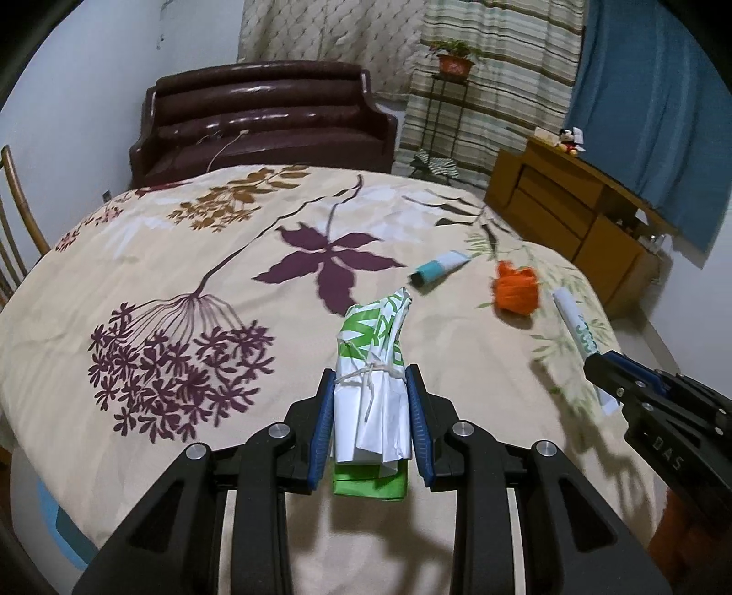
What's the distance from my viewpoint to point (211, 185)?
=> around 372 millimeters
Roughly how far is point (393, 490) from point (455, 262) in the actual scene?
=> around 221 millimeters
Is point (465, 293) nearer to the camera than point (393, 490), or the other way round?
=> point (393, 490)
Is point (455, 262) more in the foreground than point (281, 83)? True or false?
=> true
